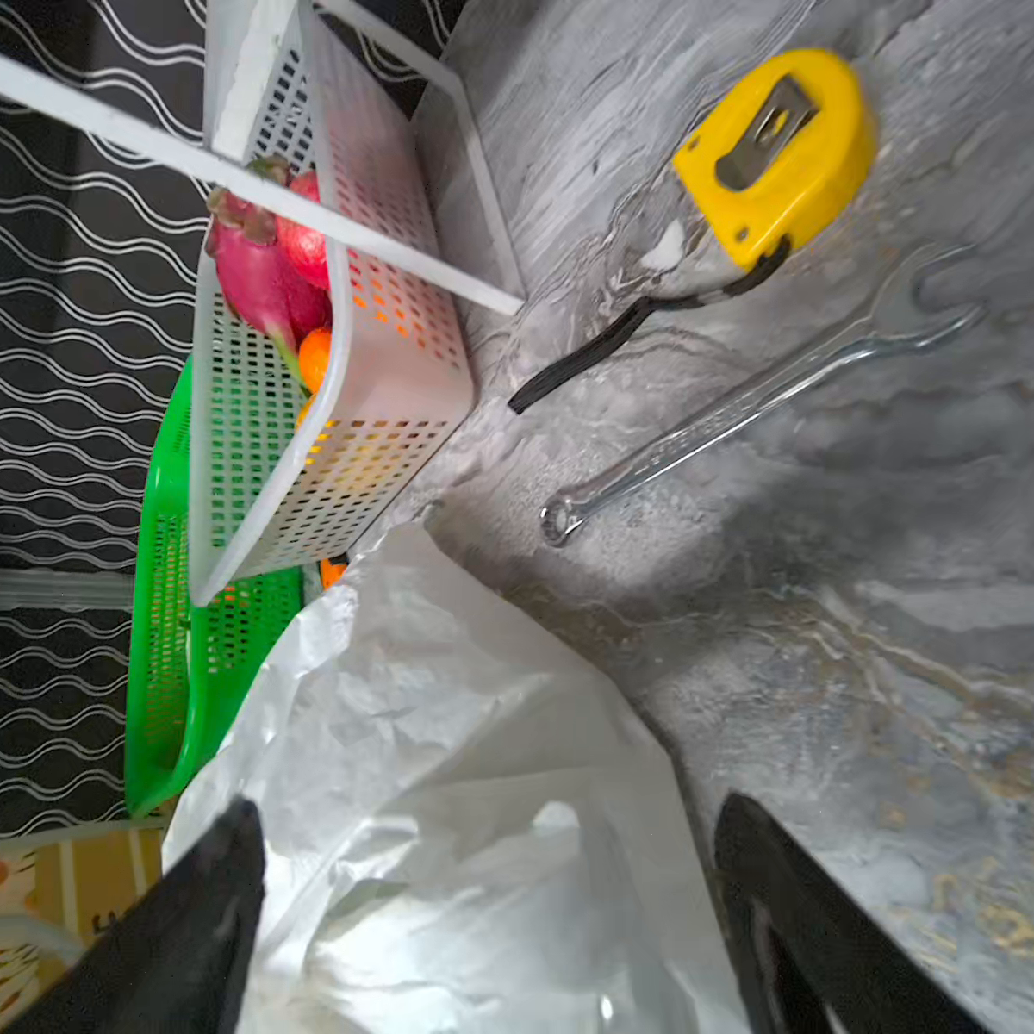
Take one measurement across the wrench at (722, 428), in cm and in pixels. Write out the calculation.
Actual size: about 16.1 cm
Endpoints: (546, 541), (917, 304)
Apparent size = sqrt((917 - 546)^2 + (541 - 304)^2) = 440 px
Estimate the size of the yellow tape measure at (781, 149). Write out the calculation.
Actual size: about 5.7 cm
Endpoints: (735, 85), (832, 221)
Apparent size = sqrt((832 - 735)^2 + (221 - 85)^2) = 167 px
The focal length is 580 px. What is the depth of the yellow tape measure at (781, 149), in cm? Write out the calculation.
Depth = focal length * actual size / apparent size = 580 * 5.7 / 167 = 19.8 cm
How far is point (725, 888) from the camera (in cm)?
9.6
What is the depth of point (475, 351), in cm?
35.1
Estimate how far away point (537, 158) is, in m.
0.326
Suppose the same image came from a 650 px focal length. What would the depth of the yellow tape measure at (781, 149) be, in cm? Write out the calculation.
Depth = focal length * actual size / apparent size = 650 * 5.7 / 167 = 22.2 cm
